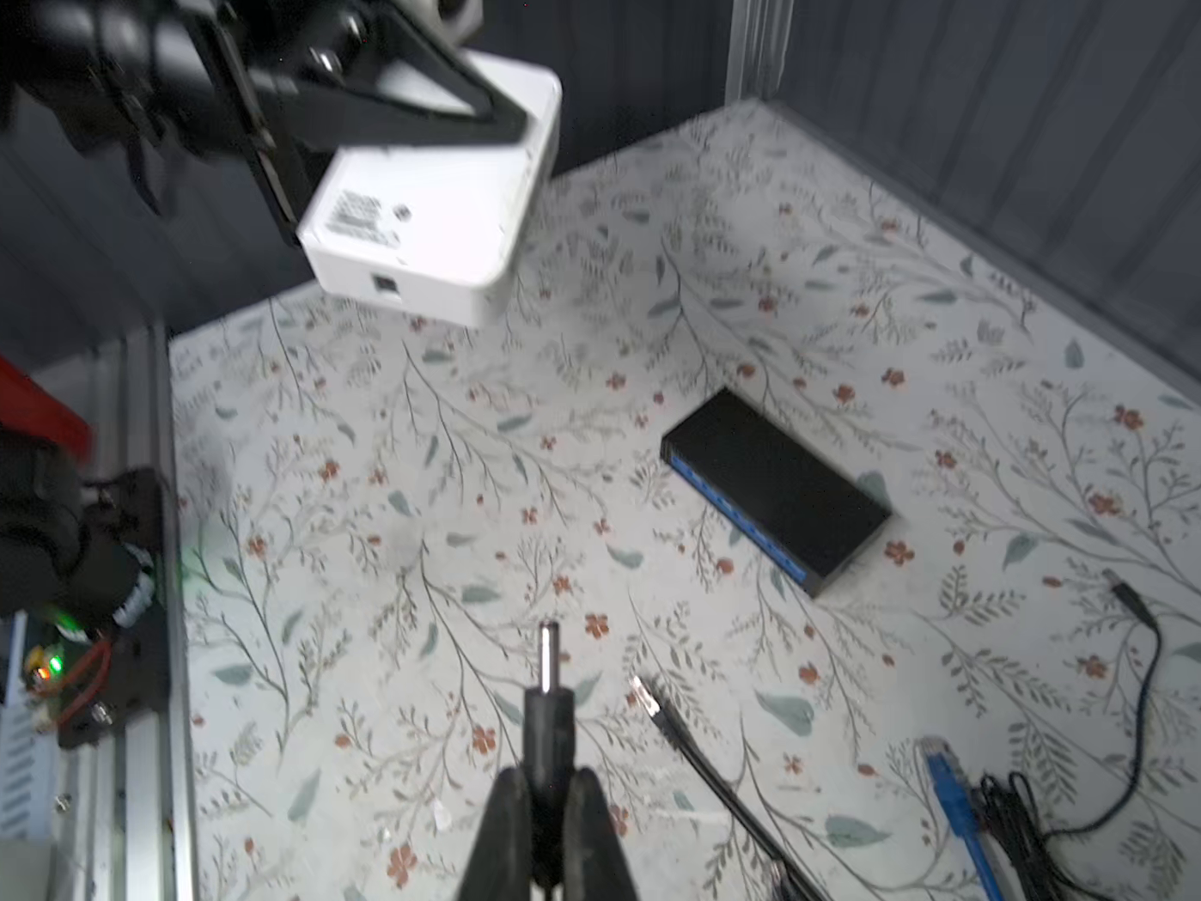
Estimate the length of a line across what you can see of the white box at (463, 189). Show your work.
Physical span ≈ 7.0 cm
Endpoints: (348, 147), (527, 213)
Span in the image = sqrt((527 - 348)^2 + (213 - 147)^2) = 191 px
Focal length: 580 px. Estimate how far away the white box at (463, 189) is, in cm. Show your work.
Depth = focal length * physical span / span in the image = 580 * 7.0 / 191 = 21.3 cm
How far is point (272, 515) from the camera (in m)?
0.47
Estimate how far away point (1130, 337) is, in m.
0.43
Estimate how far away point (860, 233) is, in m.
0.54
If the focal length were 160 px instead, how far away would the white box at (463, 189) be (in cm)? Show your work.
Depth = focal length * physical span / span in the image = 160 * 7.0 / 191 = 5.9 cm
